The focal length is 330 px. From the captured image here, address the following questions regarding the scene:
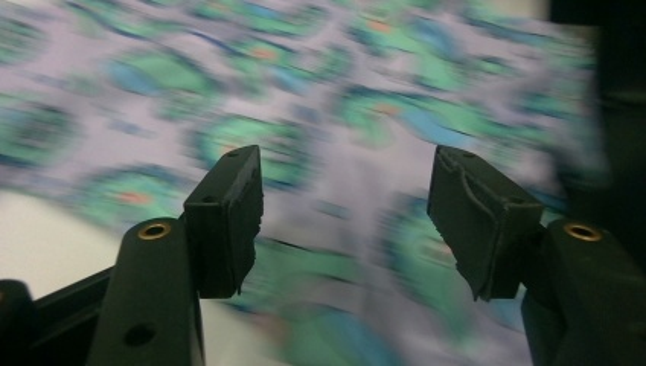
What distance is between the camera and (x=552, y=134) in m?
0.18

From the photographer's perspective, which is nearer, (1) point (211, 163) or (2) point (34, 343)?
(2) point (34, 343)

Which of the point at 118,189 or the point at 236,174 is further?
the point at 118,189

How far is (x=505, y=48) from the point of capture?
8.56 inches

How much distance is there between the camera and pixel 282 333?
0.437 ft

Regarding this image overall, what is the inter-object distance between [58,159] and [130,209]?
65 millimetres

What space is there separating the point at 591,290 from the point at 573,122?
162 millimetres

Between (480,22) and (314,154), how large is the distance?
16.5 cm

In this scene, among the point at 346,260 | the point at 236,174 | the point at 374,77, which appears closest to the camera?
the point at 236,174

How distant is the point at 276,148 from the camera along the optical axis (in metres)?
0.18

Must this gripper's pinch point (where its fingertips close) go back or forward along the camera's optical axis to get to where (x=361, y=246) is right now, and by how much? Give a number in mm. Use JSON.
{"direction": "forward", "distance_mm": 39}

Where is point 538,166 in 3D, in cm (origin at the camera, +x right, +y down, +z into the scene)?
(10.9, -0.8, 16.7)

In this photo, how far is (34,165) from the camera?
0.19 metres

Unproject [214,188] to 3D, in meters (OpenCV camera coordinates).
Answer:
(-0.027, 0.001, 0.082)

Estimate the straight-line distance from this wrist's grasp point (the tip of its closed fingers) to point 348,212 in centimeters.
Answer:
5.0

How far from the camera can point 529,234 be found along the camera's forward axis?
0.08m

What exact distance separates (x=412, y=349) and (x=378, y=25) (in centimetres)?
21.5

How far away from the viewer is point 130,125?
0.21m

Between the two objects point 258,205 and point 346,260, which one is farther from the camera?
point 346,260

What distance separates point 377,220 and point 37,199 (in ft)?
0.62

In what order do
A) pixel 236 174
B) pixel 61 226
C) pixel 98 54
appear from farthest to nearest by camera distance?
pixel 98 54
pixel 61 226
pixel 236 174

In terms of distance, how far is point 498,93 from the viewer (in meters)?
0.20

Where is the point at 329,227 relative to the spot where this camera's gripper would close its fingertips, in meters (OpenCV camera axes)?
(-0.007, 0.019, 0.044)

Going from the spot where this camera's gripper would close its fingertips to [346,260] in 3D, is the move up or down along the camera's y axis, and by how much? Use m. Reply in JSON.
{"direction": "down", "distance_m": 0.032}

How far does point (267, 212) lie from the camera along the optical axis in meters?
0.16

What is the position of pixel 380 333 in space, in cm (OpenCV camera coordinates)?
(2.3, 5.9, 13.0)

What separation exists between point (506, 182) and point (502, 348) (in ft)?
0.25
